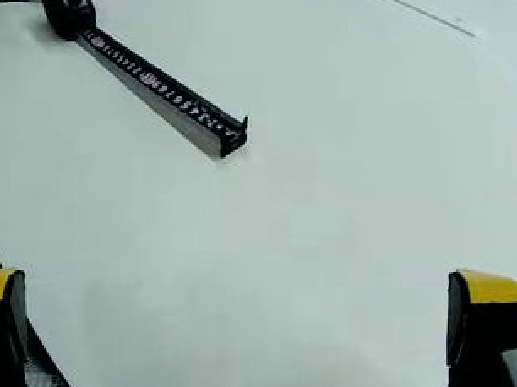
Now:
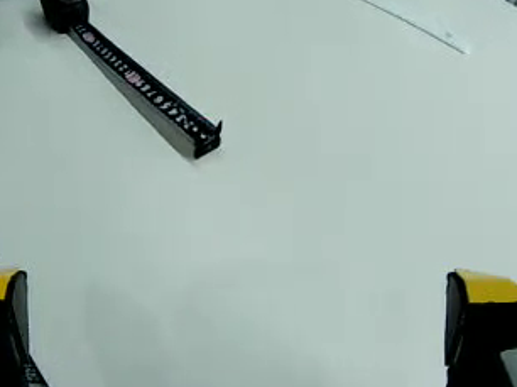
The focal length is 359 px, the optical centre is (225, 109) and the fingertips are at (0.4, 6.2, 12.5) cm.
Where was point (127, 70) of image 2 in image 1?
[142, 72]
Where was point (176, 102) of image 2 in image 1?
[197, 101]
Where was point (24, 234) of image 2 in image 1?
[38, 239]
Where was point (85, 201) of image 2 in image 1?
[105, 206]
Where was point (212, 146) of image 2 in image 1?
[238, 143]
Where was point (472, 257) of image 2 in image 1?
[488, 247]
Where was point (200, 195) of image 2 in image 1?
[224, 193]
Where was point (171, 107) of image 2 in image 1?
[192, 106]
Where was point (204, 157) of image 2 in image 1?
[230, 155]
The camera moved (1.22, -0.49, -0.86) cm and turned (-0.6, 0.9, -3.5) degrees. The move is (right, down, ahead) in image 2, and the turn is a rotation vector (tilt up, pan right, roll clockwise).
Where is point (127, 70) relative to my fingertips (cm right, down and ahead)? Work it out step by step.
In image 1: (142, 72)
Lens distortion: too large to triangulate
Depth by eye: about 31.7 cm
Right of the camera: about -8.9 cm
Down from the camera: about -3.6 cm
From the fingertips = (right, down, depth) - fingertips = (-8.9, -3.6, 31.7) - (0.4, 6.2, 12.5) = (-9.3, -9.8, 19.2) cm
Between the fingers? no
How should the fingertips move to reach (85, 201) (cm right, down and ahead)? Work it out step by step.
In image 1: (105, 206)
Lens distortion: too large to triangulate
Depth by eye: about 22.0 cm
Right of the camera: about -9.3 cm
Down from the camera: about 6.2 cm
From the fingertips = (right, down, depth) - fingertips = (-9.3, 6.2, 22.0) - (0.4, 6.2, 12.5) = (-9.7, 0.0, 9.5) cm
Between the fingers? no
